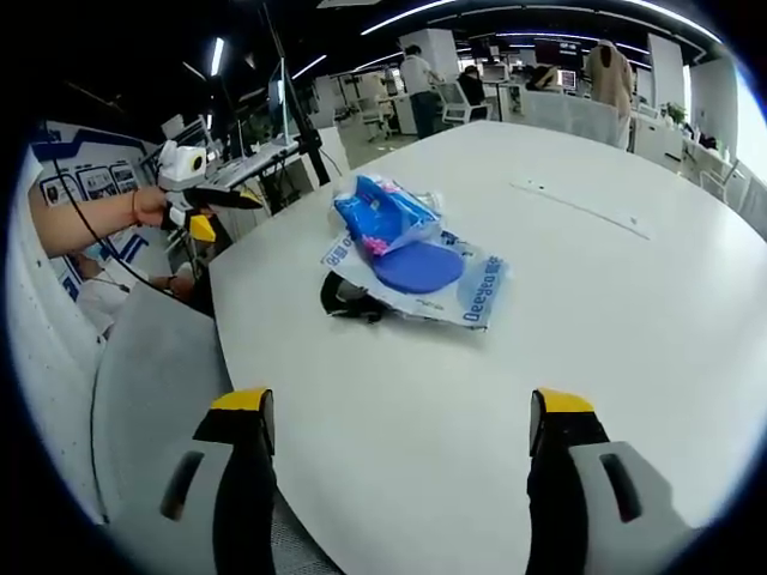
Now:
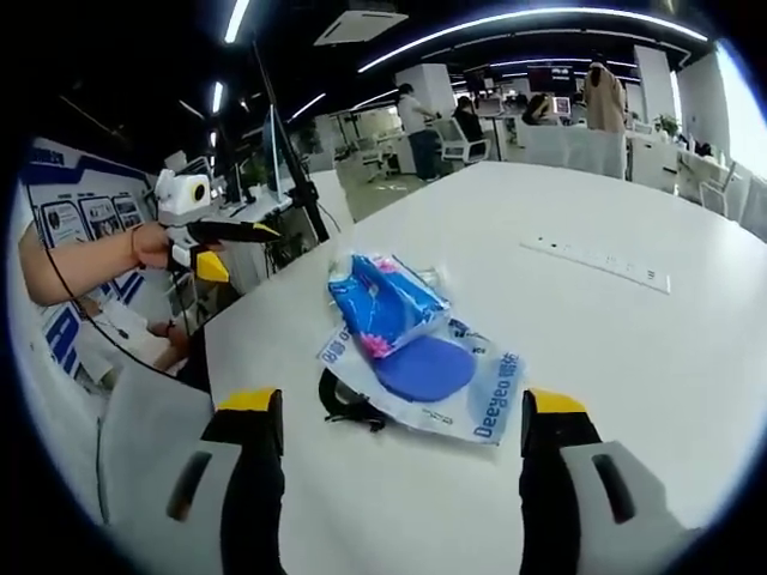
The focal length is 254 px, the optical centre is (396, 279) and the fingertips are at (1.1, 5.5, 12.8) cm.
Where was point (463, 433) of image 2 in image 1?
[453, 317]
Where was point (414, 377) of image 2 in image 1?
[409, 273]
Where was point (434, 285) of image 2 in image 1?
[429, 206]
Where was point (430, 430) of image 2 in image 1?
[423, 315]
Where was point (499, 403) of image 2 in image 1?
[485, 292]
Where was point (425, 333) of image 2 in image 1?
[420, 239]
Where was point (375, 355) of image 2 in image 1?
[375, 252]
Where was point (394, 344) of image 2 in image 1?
[392, 244]
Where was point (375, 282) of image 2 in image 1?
[377, 197]
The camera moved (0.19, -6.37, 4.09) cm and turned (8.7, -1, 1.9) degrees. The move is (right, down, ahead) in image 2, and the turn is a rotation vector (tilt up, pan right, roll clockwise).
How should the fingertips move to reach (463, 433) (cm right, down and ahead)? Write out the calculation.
Match in image 1: (453, 317)
Lens distortion: too large to triangulate
Estimated depth ~ 18.4 cm
Right of the camera ~ 5.8 cm
Down from the camera ~ 13.2 cm
From the fingertips = (right, down, depth) - fingertips = (5.8, 13.2, 18.4) - (1.1, 5.5, 12.8) = (4.7, 7.7, 5.6) cm
Would closing now pinch that exact spot? no
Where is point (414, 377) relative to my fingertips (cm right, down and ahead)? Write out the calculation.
Match in image 1: (409, 273)
Lens distortion: too large to triangulate
Estimated depth ~ 23.8 cm
Right of the camera ~ 1.8 cm
Down from the camera ~ 9.8 cm
From the fingertips = (right, down, depth) - fingertips = (1.8, 9.8, 23.8) - (1.1, 5.5, 12.8) = (0.7, 4.3, 11.0) cm
Would closing now pinch that exact spot? no
